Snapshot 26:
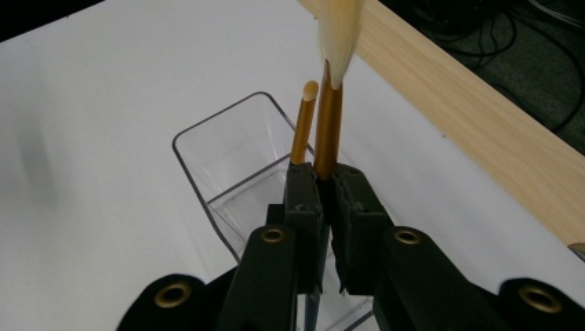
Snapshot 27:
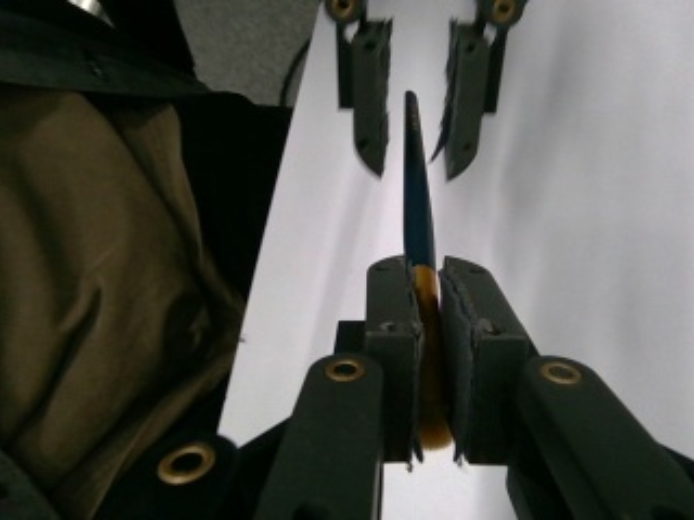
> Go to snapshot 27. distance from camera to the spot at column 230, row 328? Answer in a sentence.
That's 33.3 cm.
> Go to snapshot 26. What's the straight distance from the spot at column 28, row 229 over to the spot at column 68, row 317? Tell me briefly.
Around 9.3 cm, point to point.
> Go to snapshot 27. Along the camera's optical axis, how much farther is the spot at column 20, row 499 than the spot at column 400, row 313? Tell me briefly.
By about 19.0 cm.
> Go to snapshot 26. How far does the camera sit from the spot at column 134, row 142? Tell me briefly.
Somewhere near 29.3 cm.
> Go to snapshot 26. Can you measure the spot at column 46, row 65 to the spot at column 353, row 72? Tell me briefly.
roughly 35.9 cm
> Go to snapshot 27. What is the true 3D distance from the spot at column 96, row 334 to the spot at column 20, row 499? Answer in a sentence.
They're about 9.6 cm apart.
